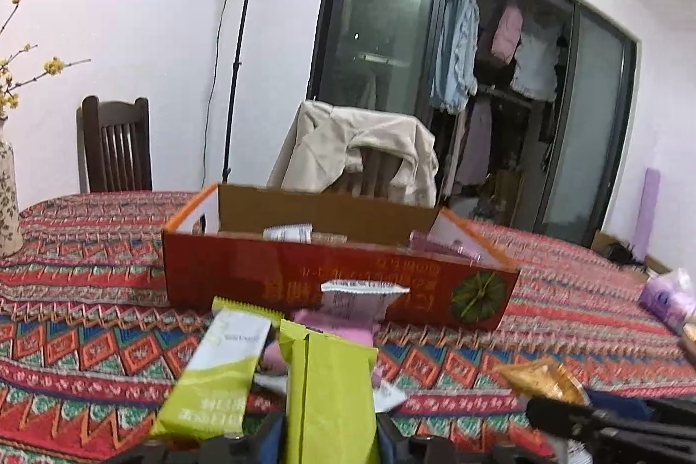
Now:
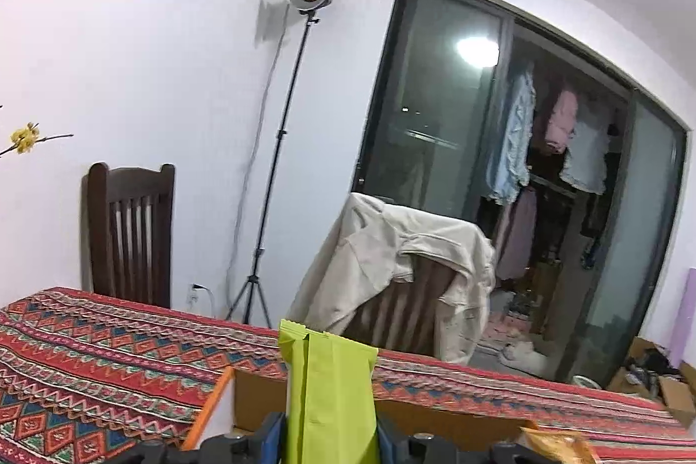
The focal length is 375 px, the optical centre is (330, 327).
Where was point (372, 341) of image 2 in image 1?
[334, 227]
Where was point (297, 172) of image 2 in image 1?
[254, 96]
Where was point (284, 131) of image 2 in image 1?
[239, 63]
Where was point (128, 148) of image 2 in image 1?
[109, 85]
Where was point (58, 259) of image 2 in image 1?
[63, 175]
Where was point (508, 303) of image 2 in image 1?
[473, 208]
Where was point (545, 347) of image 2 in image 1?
hidden
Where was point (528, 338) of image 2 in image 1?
hidden
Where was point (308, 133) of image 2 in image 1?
[261, 62]
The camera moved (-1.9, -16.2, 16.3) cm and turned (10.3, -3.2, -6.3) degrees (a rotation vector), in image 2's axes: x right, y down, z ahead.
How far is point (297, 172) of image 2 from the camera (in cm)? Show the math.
Match in image 1: (254, 96)
Lens distortion: too large to triangulate
Depth ≈ 165.0 cm
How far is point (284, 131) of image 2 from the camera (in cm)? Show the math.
Match in image 1: (239, 63)
Lens distortion: too large to triangulate
Depth ≈ 151.2 cm
